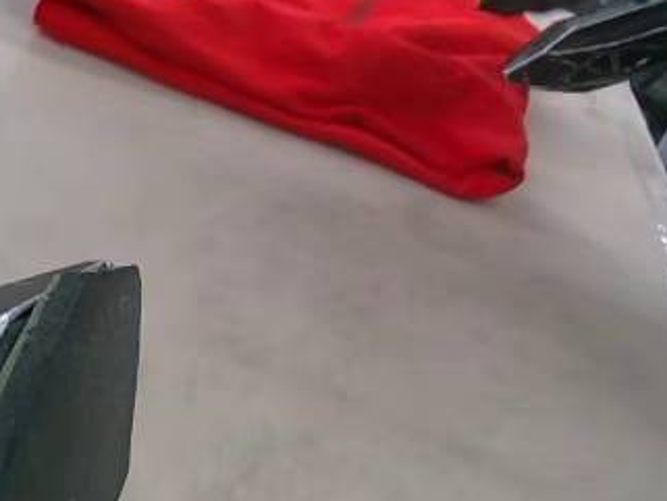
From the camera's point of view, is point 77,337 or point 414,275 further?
point 414,275

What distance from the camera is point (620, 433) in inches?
8.67

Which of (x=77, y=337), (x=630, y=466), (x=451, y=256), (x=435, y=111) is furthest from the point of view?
(x=435, y=111)

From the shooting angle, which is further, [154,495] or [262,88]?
[262,88]

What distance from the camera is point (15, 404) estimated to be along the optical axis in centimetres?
6.4

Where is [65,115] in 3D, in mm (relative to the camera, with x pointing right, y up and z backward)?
(-88, 44, -266)

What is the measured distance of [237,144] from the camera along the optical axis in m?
0.29

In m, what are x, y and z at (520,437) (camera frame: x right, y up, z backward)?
(0.047, -0.047, -0.208)

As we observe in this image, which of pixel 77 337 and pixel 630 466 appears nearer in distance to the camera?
pixel 77 337

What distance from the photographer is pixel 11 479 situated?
6.1cm

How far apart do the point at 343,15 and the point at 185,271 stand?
0.783 ft

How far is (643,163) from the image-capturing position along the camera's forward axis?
1.289 ft

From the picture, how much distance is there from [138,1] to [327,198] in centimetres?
11.4

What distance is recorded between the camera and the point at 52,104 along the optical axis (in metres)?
0.27

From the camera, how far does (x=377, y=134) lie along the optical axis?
0.33 meters

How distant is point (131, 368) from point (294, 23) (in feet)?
0.90

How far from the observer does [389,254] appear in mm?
259

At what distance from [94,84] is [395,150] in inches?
4.41

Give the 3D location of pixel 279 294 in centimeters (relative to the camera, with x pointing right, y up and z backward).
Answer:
(-1.5, -1.2, -22.5)

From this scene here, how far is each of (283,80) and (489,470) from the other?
0.18 meters

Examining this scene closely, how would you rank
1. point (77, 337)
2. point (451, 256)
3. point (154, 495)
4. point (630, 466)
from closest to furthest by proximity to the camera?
point (77, 337) < point (154, 495) < point (630, 466) < point (451, 256)

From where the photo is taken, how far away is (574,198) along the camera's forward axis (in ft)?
1.09

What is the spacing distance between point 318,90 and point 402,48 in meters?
0.04
